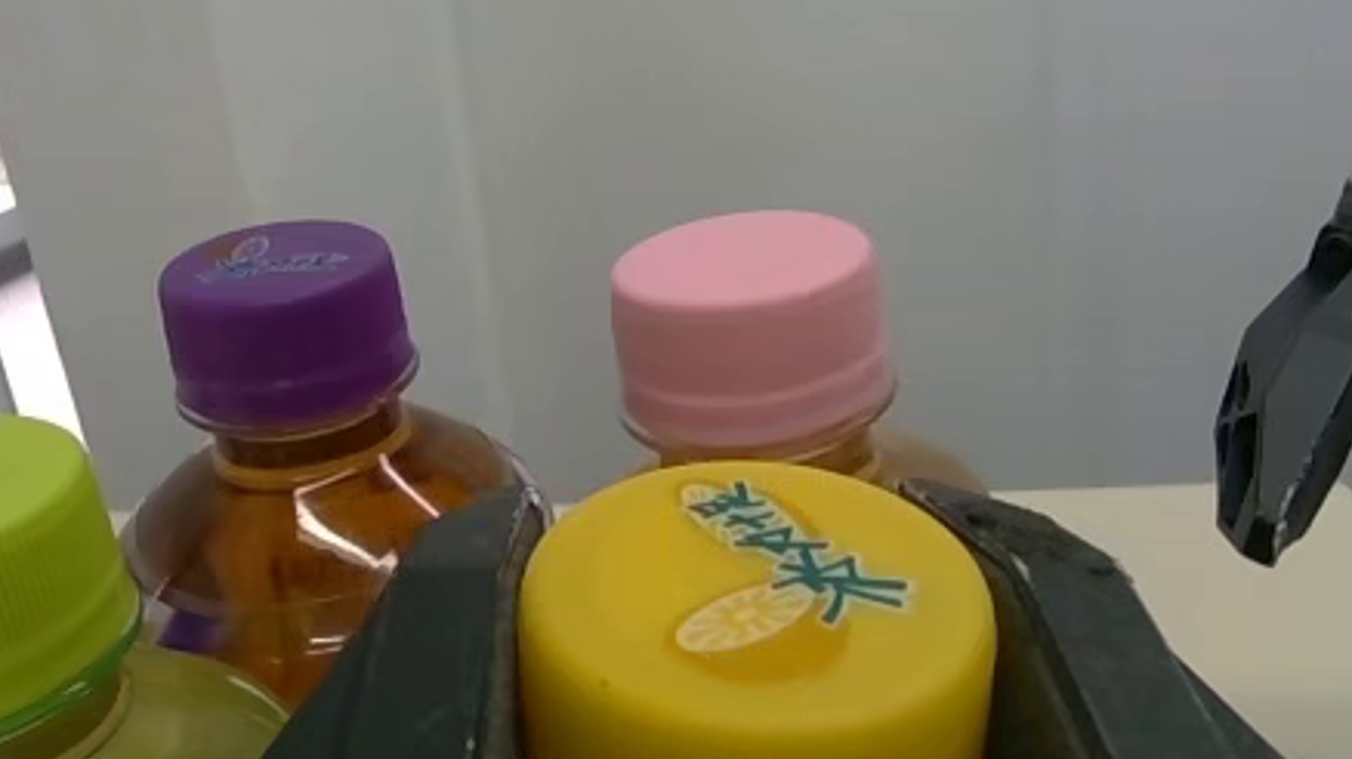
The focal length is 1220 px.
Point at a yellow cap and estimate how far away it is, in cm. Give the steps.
Position in the image: (757, 643)
Endpoints: (523, 711), (986, 711)
Size in the image = 986 - 523 = 463 px
Actual size: about 2.7 cm
Depth = focal length * actual size / size in the image = 1220 * 2.7 / 463 = 7.1 cm
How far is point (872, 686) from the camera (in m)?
0.069
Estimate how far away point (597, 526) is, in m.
0.084
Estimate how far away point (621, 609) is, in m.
0.076
